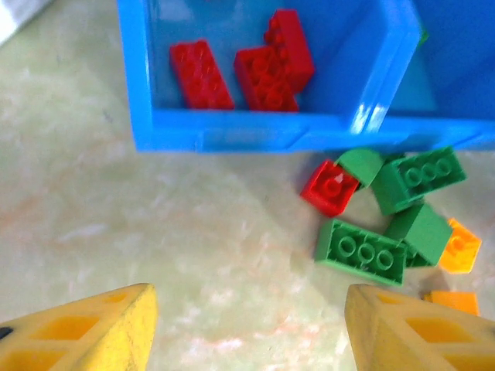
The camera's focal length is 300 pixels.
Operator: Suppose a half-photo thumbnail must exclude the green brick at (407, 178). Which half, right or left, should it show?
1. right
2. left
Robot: 2
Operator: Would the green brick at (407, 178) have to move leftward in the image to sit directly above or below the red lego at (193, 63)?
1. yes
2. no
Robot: 1
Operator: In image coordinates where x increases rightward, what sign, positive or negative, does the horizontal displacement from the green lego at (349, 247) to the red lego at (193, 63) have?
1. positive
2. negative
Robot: 2
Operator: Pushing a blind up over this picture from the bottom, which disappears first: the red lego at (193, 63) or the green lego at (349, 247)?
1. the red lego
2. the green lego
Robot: 2
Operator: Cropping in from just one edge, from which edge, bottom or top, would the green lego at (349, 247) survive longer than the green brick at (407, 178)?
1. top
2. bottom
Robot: 1
